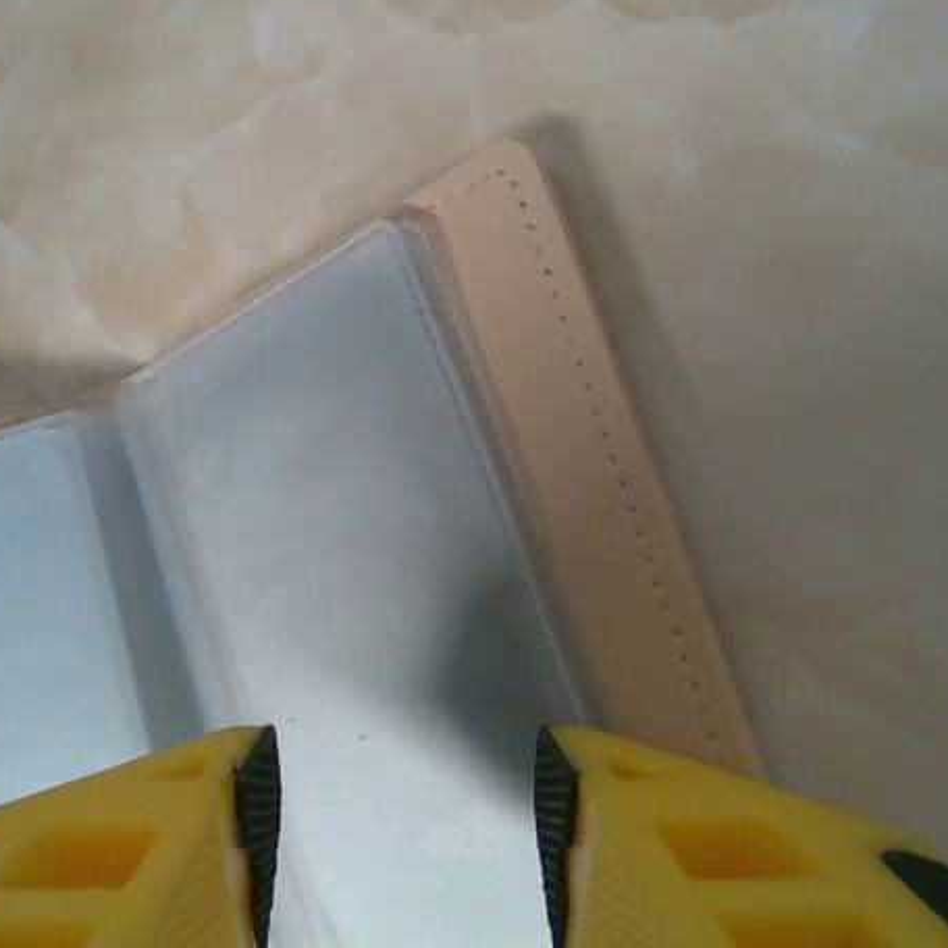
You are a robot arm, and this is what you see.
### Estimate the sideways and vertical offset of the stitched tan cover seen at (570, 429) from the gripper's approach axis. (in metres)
0.020 m right, 0.031 m up

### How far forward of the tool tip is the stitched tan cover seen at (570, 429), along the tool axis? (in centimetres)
2.6 cm

